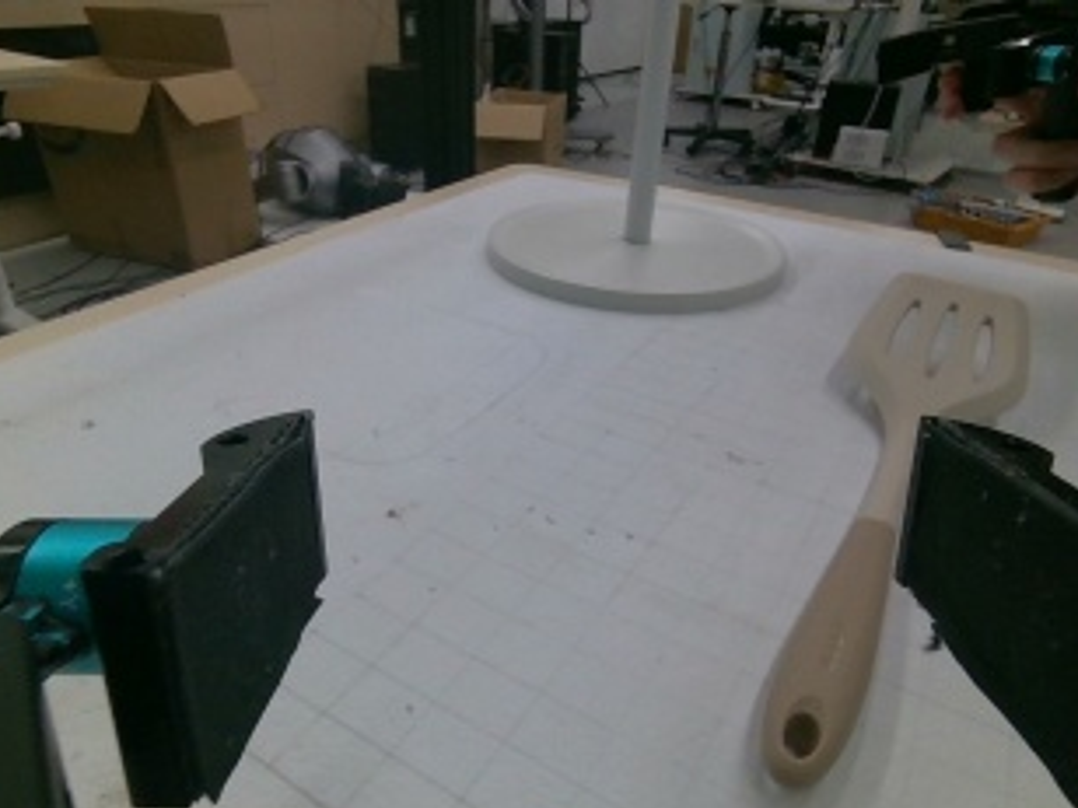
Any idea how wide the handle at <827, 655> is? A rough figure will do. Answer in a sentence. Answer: That'd be about 24 mm.
